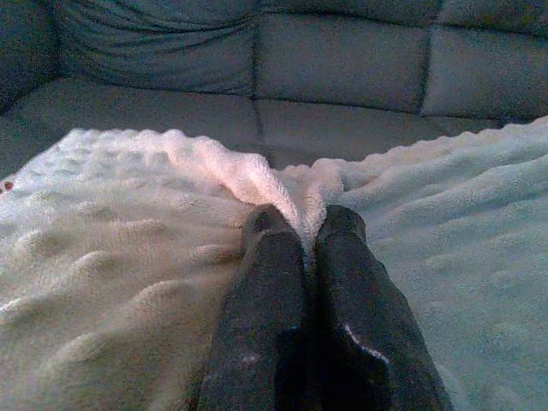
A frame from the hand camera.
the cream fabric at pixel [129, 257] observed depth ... 8.8 cm
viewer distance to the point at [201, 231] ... 10.7 cm
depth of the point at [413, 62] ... 105.6 cm
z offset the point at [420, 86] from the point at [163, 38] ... 17.2 cm
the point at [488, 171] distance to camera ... 13.2 cm
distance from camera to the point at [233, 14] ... 93.7 cm
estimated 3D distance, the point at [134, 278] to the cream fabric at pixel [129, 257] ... 0.8 cm
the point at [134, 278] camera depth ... 8.2 cm
